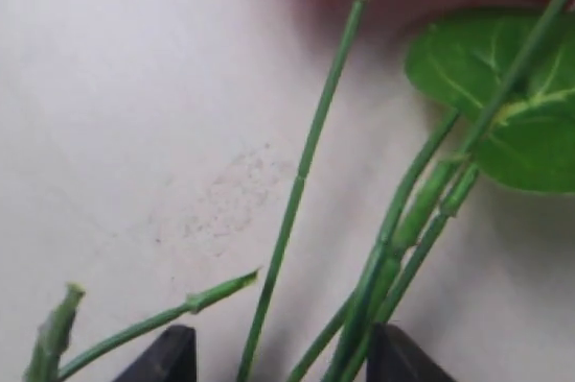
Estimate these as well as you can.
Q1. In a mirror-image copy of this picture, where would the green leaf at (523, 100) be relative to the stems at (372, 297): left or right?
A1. Left

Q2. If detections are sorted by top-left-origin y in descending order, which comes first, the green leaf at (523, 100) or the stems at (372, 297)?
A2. The stems

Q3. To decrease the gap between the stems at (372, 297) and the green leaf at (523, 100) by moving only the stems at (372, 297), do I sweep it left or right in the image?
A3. Right

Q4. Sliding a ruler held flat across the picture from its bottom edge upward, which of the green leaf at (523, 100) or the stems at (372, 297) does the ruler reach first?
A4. The stems

